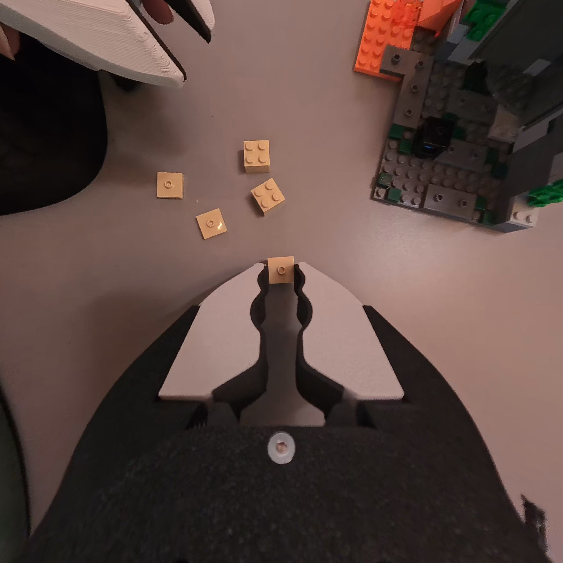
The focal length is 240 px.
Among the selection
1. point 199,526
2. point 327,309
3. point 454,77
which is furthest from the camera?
point 454,77

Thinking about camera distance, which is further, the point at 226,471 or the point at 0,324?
the point at 0,324

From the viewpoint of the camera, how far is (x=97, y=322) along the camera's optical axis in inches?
6.21

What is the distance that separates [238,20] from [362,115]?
0.104m

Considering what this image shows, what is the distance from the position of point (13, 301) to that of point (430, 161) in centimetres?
29.2

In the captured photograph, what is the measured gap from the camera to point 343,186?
16.0 centimetres

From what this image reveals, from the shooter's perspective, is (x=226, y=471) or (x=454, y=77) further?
(x=454, y=77)

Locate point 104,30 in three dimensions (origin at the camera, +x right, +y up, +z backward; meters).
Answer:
(-0.055, 0.079, -0.074)

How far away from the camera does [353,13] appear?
159 millimetres

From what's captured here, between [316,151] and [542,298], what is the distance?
7.24 inches

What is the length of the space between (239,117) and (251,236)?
0.080 metres

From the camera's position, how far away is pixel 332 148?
160 mm

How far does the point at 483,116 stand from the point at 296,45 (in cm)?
13.2

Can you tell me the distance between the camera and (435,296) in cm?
16.1

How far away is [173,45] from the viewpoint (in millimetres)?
157

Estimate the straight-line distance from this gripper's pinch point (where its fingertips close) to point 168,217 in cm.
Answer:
8.4

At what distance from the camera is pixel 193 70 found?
158 mm

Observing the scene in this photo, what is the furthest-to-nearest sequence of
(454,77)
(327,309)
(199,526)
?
(454,77)
(327,309)
(199,526)

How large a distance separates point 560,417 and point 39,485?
1.164ft

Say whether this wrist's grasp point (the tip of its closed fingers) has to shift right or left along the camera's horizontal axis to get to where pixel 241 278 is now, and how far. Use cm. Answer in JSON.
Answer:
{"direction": "left", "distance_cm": 1.9}

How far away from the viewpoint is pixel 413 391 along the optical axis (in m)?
0.064

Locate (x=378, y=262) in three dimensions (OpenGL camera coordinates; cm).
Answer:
(6.6, 1.3, -16.0)

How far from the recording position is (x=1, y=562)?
14.2 centimetres

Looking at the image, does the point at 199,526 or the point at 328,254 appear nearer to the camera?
the point at 199,526

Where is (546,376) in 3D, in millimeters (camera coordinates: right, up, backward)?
(181, -65, -162)

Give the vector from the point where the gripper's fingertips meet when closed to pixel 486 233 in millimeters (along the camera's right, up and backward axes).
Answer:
(139, 24, -17)

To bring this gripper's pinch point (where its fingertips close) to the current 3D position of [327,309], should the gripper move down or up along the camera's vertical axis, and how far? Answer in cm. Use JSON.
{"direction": "down", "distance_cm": 2.0}
